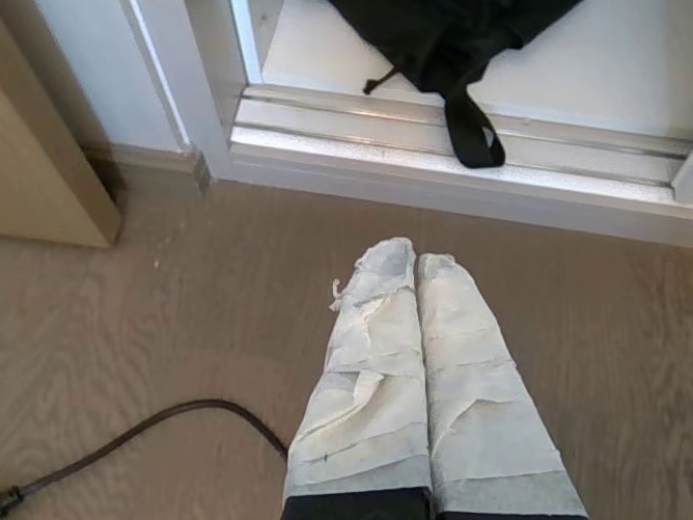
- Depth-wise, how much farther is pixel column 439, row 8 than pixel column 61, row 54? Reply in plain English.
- Looks like 13.9 cm.
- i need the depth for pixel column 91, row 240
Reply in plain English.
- 79.7 cm.
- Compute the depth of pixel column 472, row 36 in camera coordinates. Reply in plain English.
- Roughly 80.4 cm from the viewpoint.
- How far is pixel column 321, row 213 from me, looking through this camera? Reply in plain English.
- Somewhere near 85.1 cm.
